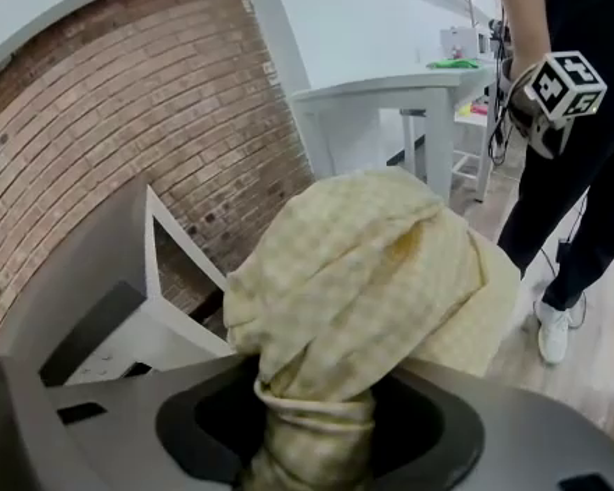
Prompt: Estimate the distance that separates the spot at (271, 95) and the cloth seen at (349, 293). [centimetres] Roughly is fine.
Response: 104

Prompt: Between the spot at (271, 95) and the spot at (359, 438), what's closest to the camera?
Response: spot at (359, 438)

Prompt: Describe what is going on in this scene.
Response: A wide-angle gripper camera looks at a pale yellow checked cloth bunched up in the gripper. A person in dark trousers and white shoes stands on the right, with a device bearing a black-and-white marker cube at their hand. Behind are a brick-patterned wall and white tables on a light floor.

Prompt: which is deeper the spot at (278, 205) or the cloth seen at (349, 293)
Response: spot at (278, 205)

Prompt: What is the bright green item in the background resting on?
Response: A white table

